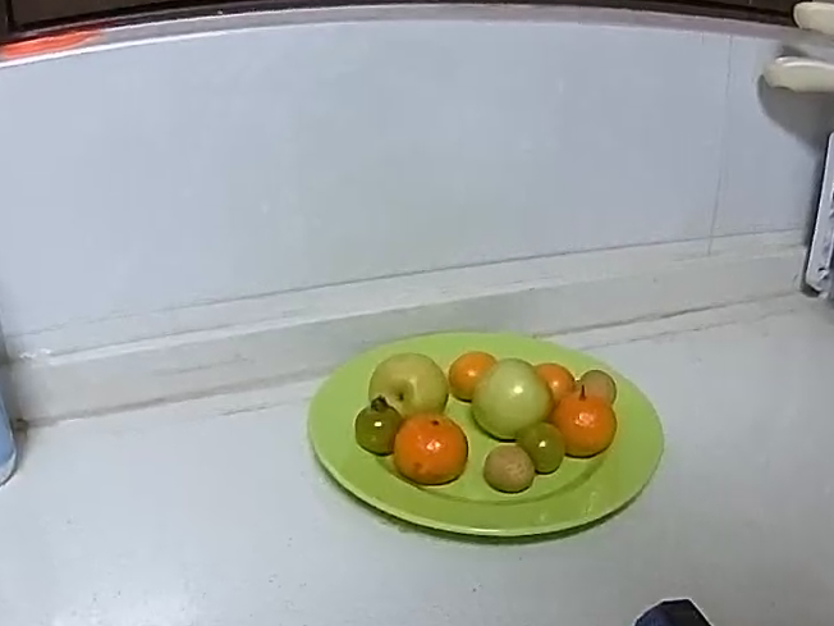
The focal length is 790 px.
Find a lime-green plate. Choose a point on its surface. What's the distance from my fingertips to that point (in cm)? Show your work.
Where the fingertips would meet: at (304, 587), depth ≈ 13.1 cm
Lime-green plate: at (581, 492), depth ≈ 42.0 cm
Forward = object depth - fingertip depth = 42.0 - 13.1 = 28.9 cm
Right of the fingertips ≈ 15.5 cm
Down from the fingertips ≈ 2.7 cm
Straight-line distance = sqrt(forward^2 + right^2 + down^2) = sqrt(28.9^2 + 15.5^2 + 2.7^2) = 32.9 cm
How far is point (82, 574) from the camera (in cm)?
40.7
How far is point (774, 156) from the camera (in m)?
0.61
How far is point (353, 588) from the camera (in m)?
0.39
